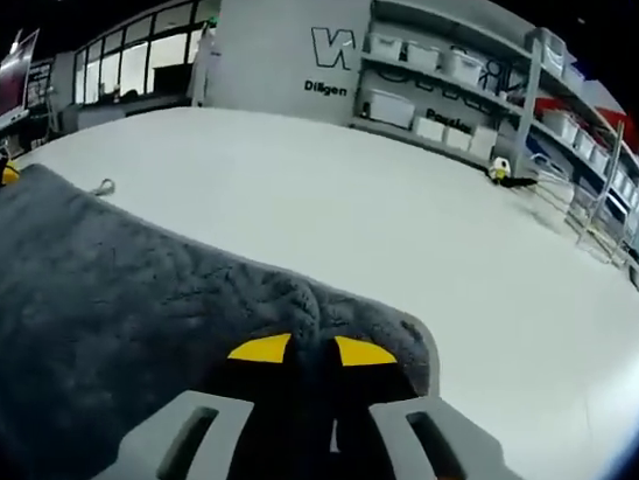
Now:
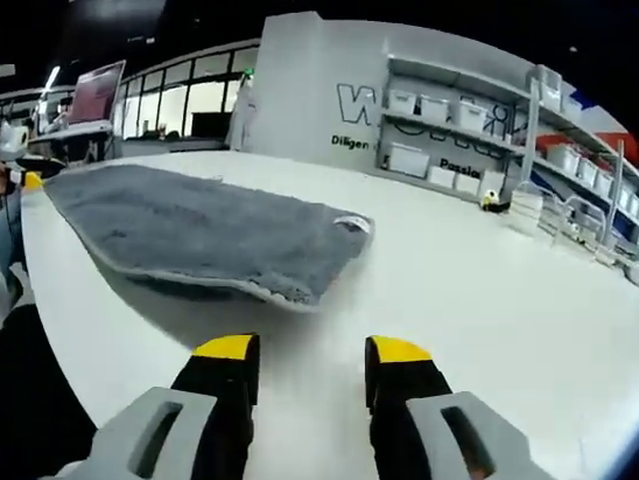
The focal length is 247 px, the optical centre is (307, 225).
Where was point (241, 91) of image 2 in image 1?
[203, 40]
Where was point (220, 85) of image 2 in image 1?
[183, 37]
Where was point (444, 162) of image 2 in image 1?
[431, 113]
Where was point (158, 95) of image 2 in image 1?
[118, 55]
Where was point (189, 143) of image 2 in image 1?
[147, 101]
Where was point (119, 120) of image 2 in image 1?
[81, 88]
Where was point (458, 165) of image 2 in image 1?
[446, 117]
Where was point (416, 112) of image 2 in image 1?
[402, 58]
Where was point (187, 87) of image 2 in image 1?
[148, 43]
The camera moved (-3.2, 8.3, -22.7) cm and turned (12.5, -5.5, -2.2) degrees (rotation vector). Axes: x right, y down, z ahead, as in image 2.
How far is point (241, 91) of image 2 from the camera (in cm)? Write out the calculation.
Same point in image 1: (203, 40)
Lens distortion: too large to triangulate
Depth ≈ 260.9 cm
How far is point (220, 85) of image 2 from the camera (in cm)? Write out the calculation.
Same point in image 1: (183, 37)
Lens distortion: too large to triangulate
Depth ≈ 367.8 cm
